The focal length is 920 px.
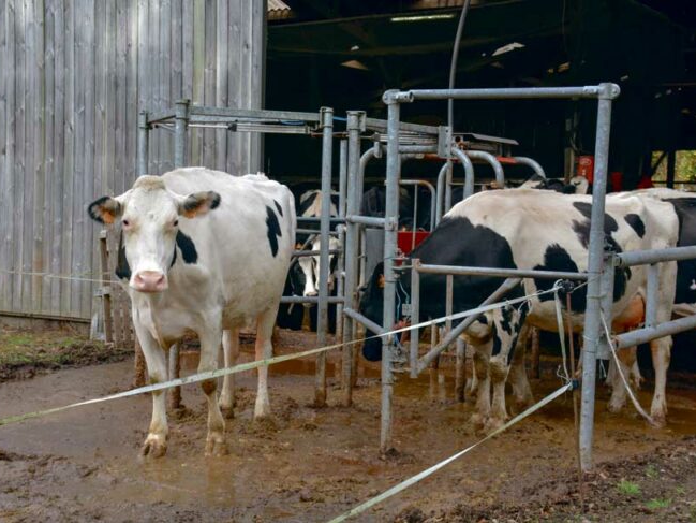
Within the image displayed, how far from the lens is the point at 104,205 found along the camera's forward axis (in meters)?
5.92

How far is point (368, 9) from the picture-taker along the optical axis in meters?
14.0

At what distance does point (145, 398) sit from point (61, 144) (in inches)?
200

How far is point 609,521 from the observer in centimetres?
472

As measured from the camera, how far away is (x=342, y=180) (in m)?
8.84

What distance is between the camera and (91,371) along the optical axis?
959 centimetres

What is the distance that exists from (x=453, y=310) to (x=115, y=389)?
3389 millimetres

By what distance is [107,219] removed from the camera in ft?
19.9

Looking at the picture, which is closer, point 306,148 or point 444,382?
point 444,382

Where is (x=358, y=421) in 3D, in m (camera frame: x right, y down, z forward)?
(0.09, 1.30, 7.52)

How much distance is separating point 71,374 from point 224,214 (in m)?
3.44

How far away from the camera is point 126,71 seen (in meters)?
11.6

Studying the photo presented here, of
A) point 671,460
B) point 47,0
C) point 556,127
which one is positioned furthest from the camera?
point 556,127

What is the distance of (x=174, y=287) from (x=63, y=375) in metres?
3.65

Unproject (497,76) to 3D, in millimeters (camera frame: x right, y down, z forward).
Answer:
(2530, -3134, 15791)

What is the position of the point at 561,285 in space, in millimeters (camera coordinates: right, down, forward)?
(1285, 142, 5614)

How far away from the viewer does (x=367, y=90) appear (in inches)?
680

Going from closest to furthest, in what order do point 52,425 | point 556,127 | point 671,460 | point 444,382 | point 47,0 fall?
point 671,460, point 52,425, point 444,382, point 47,0, point 556,127

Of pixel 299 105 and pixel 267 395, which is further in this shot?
pixel 299 105

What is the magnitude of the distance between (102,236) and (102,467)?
463 cm

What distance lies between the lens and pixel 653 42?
13.7 m

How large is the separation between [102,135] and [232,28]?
2235 mm

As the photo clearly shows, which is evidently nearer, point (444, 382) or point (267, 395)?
point (267, 395)
